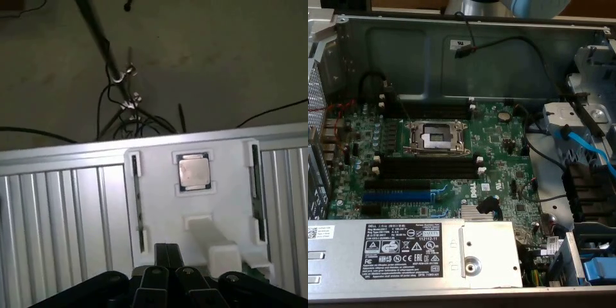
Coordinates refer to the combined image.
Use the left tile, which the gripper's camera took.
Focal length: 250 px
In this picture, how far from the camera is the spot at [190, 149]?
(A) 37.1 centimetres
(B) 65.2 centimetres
A

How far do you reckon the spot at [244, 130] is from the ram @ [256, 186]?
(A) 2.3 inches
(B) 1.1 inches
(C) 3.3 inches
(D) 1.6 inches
C

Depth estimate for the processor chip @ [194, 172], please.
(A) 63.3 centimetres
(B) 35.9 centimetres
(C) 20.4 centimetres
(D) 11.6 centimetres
B

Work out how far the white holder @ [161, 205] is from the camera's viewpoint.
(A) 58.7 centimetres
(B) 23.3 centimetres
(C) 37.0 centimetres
C

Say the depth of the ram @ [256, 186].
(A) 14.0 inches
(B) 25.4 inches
A

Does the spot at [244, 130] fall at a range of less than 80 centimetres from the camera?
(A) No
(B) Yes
B

